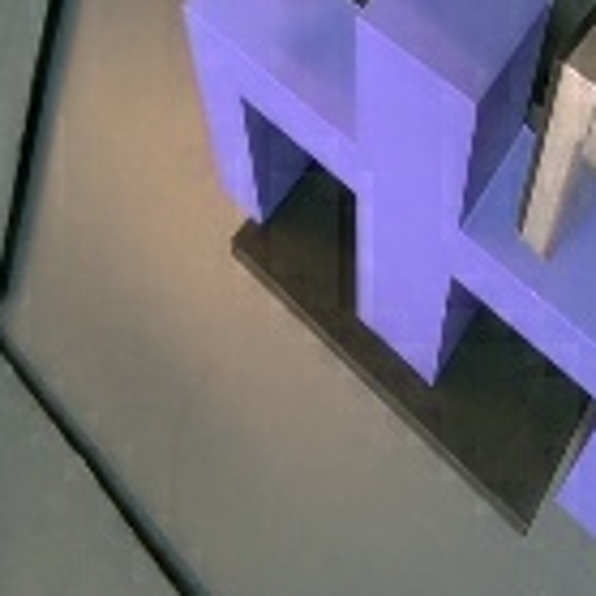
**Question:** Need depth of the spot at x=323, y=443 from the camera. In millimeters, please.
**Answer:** 277 millimeters.

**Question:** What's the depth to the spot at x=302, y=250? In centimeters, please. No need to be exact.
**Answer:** 23 centimeters.

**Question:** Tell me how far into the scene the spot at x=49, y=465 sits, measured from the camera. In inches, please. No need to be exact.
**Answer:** The spot at x=49, y=465 sits about 14 inches away.

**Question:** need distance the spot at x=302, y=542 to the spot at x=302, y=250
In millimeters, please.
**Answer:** Looks like 108 millimeters.

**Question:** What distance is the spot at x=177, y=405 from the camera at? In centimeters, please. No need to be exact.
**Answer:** It's 32 centimeters away.

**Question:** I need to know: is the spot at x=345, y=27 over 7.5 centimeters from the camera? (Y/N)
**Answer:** Y

